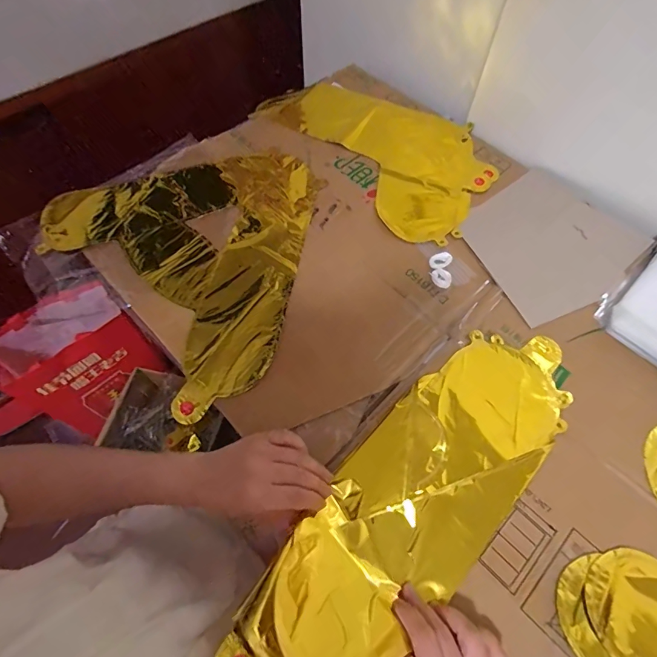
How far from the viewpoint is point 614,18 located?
0.469 m

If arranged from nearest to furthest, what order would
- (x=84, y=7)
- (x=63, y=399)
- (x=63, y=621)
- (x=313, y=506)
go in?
(x=63, y=621) < (x=313, y=506) < (x=84, y=7) < (x=63, y=399)

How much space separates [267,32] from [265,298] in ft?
2.504

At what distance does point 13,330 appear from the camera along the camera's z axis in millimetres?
905

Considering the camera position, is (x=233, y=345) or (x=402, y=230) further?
(x=402, y=230)

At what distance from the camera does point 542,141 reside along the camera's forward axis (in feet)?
1.987

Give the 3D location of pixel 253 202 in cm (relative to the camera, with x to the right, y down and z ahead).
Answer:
(-10.3, -17.4, 55.3)

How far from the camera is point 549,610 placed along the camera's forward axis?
0.347 meters

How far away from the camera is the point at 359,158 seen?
61.6cm

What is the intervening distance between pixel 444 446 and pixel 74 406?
92.7 centimetres

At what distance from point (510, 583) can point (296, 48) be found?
1.108 metres

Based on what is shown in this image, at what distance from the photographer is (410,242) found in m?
0.539

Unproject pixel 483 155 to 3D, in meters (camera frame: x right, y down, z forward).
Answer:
(0.246, -0.274, 0.636)

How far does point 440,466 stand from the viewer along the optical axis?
40.0cm

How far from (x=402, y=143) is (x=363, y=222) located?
18.2 centimetres

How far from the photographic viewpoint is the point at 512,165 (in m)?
0.634

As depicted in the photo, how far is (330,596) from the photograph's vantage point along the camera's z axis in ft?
1.073

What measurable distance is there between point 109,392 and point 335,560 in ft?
2.853

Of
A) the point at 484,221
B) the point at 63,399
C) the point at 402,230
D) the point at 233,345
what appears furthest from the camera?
the point at 63,399

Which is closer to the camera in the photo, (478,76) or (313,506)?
(313,506)

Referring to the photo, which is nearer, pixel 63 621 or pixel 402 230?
pixel 63 621

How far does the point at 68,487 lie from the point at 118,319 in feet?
2.115

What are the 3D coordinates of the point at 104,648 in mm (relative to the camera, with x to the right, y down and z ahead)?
(-124, 177, 222)
